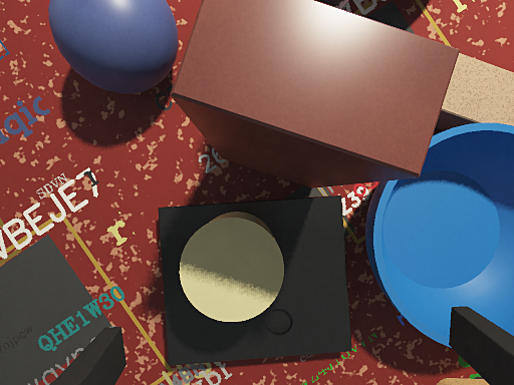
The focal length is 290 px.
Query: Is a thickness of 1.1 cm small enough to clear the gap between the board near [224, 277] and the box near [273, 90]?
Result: no
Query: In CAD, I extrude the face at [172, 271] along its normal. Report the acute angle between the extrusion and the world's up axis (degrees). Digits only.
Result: 0
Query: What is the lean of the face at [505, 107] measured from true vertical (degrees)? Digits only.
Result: 90
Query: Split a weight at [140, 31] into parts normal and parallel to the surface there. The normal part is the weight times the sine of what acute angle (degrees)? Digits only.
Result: 41
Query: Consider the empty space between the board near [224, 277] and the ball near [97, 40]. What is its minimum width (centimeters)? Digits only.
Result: 7.2
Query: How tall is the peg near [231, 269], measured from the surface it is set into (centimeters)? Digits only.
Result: 4.6
